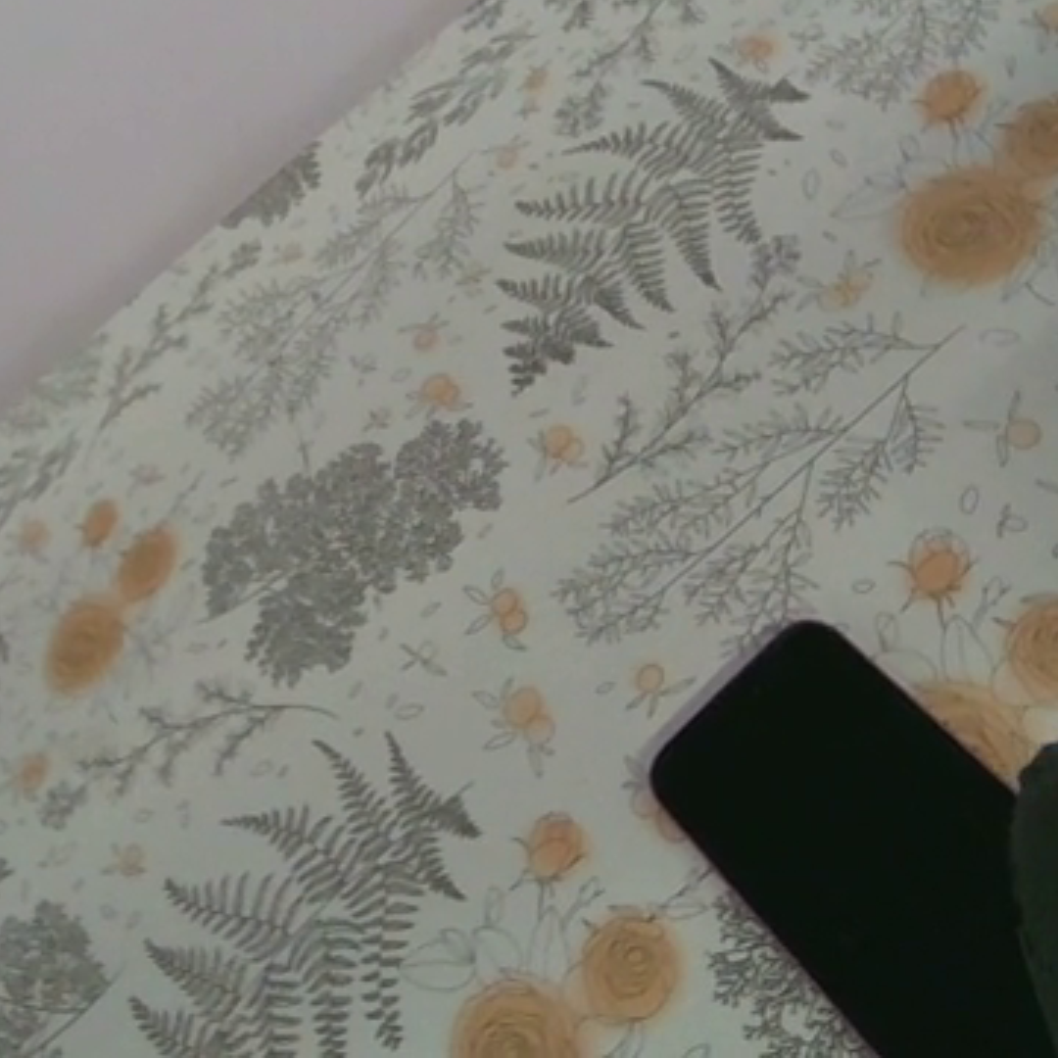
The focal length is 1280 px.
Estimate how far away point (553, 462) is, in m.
0.447
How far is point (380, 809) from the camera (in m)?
0.412
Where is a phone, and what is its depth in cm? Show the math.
Position in the image: (844, 815)
Endpoints: (789, 951), (991, 775)
Span in pixels = √((991 − 789)² + (951 − 775)²) = 268 px
Physical span ≈ 6.9 cm
Depth = focal length × physical span ÷ span in pixels = 1280 × 6.9 ÷ 268 = 33.0 cm
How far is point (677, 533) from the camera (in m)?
0.411
